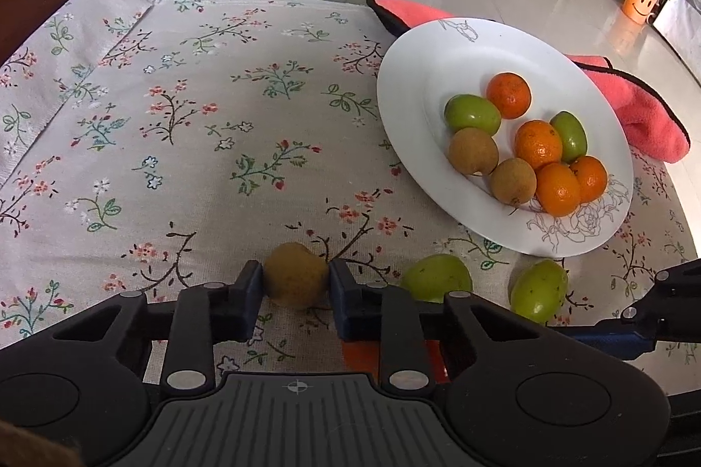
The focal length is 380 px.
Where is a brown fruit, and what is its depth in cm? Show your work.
Position in the image: (297, 274)
Edge pixels: (296, 242), (296, 310)
Size in pixels = 310 - 242 = 68 px
Actual size ≈ 2.7 cm
Depth = focal length × actual size / size in pixels = 380 × 2.7 / 68 = 15.1 cm
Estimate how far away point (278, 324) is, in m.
0.158
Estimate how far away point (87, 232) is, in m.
0.178
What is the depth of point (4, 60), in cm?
22.5
